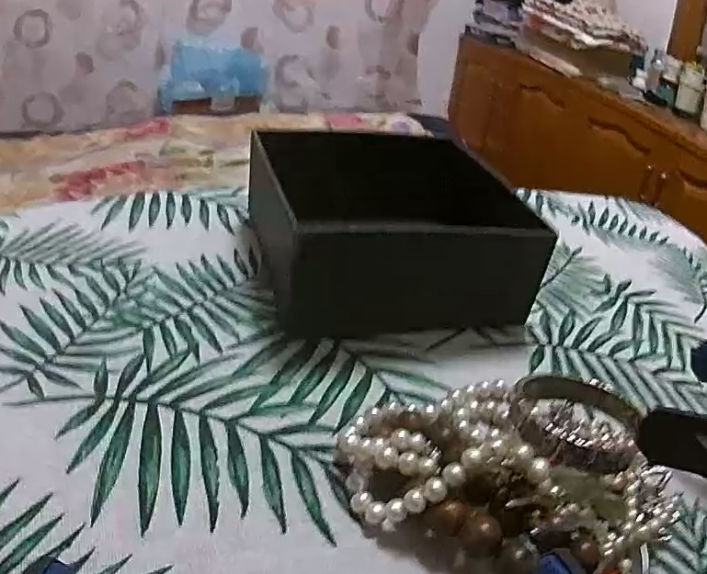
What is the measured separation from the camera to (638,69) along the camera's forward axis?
1688 millimetres

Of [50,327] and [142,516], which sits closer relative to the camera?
[142,516]

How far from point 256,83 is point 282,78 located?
0.13 meters

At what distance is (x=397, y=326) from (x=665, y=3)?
2084mm

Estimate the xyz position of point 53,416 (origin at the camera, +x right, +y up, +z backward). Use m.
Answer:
(-0.117, -0.047, -0.195)

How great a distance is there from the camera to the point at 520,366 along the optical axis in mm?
262

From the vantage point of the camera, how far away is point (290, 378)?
23.3cm

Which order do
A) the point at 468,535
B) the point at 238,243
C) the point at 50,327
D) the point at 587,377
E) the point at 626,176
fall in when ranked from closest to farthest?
1. the point at 468,535
2. the point at 50,327
3. the point at 587,377
4. the point at 238,243
5. the point at 626,176

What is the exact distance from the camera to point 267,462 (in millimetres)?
194

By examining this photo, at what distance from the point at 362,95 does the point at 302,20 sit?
384 mm

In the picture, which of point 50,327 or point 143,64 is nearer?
point 50,327

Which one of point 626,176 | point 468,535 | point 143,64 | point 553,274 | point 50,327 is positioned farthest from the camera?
point 143,64

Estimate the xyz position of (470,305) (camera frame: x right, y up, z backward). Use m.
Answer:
(0.056, -0.008, -0.267)

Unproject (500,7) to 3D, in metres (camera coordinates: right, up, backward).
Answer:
(0.583, 1.120, -1.988)

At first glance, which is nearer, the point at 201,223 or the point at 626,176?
the point at 201,223

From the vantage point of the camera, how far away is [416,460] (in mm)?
183

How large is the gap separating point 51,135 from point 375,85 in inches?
50.84

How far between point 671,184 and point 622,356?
1.30 m

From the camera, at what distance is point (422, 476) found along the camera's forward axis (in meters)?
0.18

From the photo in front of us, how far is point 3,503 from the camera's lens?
15.8 cm

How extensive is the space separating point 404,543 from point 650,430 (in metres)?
0.09

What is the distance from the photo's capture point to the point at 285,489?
0.18 metres

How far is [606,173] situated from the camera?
155.9 cm
